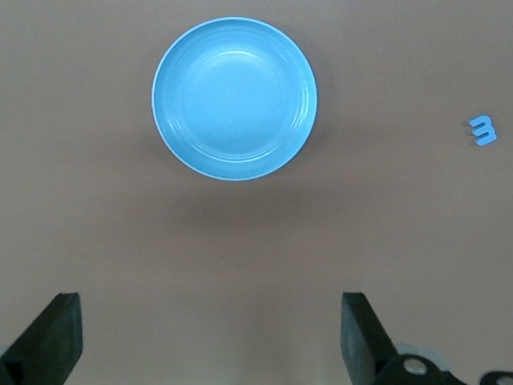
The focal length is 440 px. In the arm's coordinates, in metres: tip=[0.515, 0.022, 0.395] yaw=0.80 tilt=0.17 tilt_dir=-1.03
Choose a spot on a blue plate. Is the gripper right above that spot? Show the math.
Blue plate: at (233, 96)
Going straight down, the gripper lands at: (246, 105)
Offset right in the picture ≈ -0.017 m
Offset up in the picture ≈ 0.012 m
Picture right, in the arm's axes = (cos(yaw), sin(yaw)) = (cos(0.80), sin(0.80)) = (0.697, 0.717)
Picture up, in the arm's axes = (-sin(yaw), cos(yaw)) = (-0.717, 0.697)
Move = offset right × picture right + offset up × picture up = -0.017 × (0.697, 0.717) + 0.012 × (-0.717, 0.697) = (-0.020, -0.004) m
Target = tip + move = (0.515, 0.022) + (-0.020, -0.004) = (0.495, 0.018) m
Length of the move = √((-0.020)² + (-0.004)²) = 0.02040 m
Lined up (within 0.02 m)? 0.02040 ≥ 0.02, so no
